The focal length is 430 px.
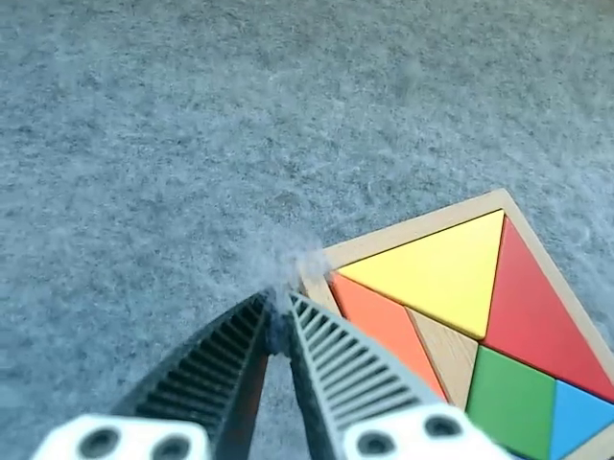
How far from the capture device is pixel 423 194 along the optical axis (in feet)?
0.68

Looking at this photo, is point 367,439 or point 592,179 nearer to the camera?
point 367,439

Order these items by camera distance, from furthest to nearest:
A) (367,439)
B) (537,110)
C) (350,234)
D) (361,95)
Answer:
(537,110)
(361,95)
(350,234)
(367,439)

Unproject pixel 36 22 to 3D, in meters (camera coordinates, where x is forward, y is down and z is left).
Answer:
(0.195, -0.095, 0.122)

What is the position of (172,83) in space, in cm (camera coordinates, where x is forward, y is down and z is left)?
(20.0, -6.8, 6.2)

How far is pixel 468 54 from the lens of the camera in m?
0.26

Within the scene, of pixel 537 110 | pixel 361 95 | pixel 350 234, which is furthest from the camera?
pixel 537 110

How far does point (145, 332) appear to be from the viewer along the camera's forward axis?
0.503 ft

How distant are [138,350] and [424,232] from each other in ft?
0.40

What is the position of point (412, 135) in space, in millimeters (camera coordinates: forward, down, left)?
(221, -49, -53)

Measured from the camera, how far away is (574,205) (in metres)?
0.23

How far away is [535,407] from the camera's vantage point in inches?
6.54

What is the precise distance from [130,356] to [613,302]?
21.4cm

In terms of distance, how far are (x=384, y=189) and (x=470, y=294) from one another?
0.198 feet

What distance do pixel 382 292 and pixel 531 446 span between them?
0.253ft

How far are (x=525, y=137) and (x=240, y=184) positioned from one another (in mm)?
161

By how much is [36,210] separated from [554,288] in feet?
0.70

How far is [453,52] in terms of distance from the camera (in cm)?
25.5

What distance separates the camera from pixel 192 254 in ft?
0.55

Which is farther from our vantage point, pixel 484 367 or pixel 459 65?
pixel 459 65

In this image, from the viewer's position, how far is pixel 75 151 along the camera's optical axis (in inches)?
6.87

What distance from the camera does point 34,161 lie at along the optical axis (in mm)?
169
